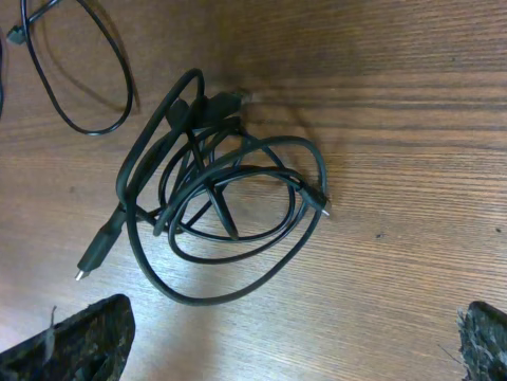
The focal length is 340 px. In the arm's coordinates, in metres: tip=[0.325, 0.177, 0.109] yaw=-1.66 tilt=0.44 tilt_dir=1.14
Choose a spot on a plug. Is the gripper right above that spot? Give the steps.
Plug: pixel (108, 234)
Spot straight below the gripper: (384, 198)
Error right in the image: about -0.111 m
Error up in the image: about -0.006 m
Image right, in the arm's axes = (cos(yaw), sin(yaw)) = (cos(-1.66), sin(-1.66)) = (-0.089, -0.996)
Image up, in the arm's axes = (-sin(yaw), cos(yaw)) = (0.996, -0.089)
Move = error right * image right + error up * image up = -0.111 * (-0.089, -0.996) + (-0.006) * (0.996, -0.089) = (0.004, 0.111) m
Goal = tip + move = (0.325, 0.177) + (0.004, 0.111) = (0.329, 0.288) m
Distance to move = sqrt(0.004^2 + 0.111^2) = 0.111 m
Lined up (within 0.02 m)? 0.111 >= 0.02, so no
